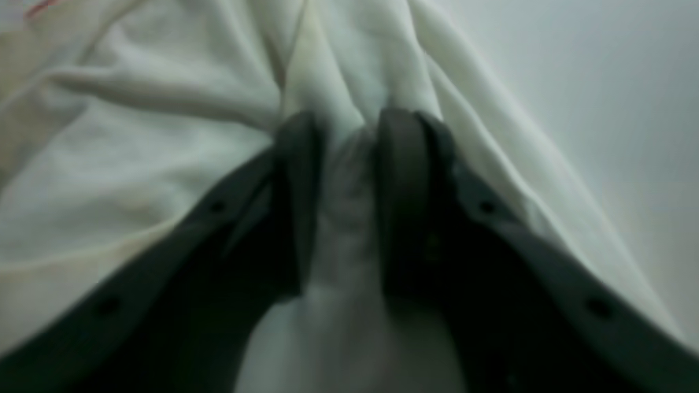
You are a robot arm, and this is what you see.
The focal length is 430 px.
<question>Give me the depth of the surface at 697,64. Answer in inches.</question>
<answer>3.5in.</answer>
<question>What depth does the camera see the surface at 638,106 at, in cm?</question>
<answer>9.1cm.</answer>
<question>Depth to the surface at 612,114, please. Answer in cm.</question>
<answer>9.3cm.</answer>
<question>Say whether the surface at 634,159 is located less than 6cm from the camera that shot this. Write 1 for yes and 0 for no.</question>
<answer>0</answer>
